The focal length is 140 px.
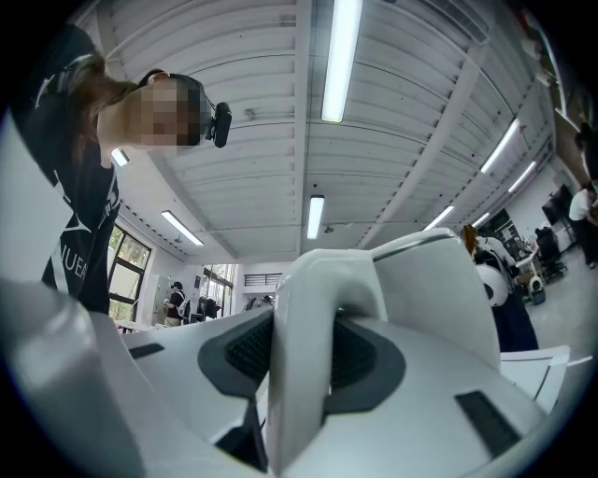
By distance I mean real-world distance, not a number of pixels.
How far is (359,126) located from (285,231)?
2.458 meters

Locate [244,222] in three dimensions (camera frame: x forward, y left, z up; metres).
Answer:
(2.853, 1.201, 0.344)

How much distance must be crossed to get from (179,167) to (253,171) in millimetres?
1127

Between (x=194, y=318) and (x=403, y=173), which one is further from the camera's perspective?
(x=194, y=318)

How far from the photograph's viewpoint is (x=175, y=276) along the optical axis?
363.9 cm

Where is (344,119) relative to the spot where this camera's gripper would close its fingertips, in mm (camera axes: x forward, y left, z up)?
(1197, -504, 1439)

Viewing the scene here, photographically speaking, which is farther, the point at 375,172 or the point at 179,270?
the point at 179,270

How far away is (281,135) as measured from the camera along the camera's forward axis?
4.774 feet

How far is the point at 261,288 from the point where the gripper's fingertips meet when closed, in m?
6.149

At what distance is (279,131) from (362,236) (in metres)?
3.330

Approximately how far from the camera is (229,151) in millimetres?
1525

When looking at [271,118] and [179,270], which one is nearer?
[271,118]

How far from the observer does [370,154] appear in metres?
1.708

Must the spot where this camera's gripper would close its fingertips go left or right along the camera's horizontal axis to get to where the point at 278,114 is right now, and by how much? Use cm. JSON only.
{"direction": "left", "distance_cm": 23.5}

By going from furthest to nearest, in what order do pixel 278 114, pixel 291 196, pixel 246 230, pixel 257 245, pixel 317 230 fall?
1. pixel 257 245
2. pixel 246 230
3. pixel 317 230
4. pixel 291 196
5. pixel 278 114

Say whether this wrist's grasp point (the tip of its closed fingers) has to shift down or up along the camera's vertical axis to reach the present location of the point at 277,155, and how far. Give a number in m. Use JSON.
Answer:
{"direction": "up", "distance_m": 1.146}

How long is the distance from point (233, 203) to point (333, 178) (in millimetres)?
1755

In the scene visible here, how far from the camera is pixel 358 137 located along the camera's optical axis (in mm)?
1500

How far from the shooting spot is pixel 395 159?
68.51 inches

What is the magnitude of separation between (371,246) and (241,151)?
13.896 feet

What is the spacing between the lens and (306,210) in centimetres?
270.1

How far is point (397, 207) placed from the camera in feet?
8.158

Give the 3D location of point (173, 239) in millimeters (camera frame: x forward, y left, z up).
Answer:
(3229, 3655, -15)

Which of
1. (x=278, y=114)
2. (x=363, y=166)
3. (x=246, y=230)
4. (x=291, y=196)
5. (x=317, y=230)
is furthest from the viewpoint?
(x=246, y=230)

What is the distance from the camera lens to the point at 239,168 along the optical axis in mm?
1769

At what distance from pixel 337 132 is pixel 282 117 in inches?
26.58

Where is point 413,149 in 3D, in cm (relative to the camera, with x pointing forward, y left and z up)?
(156.2, -166.8, 132.8)
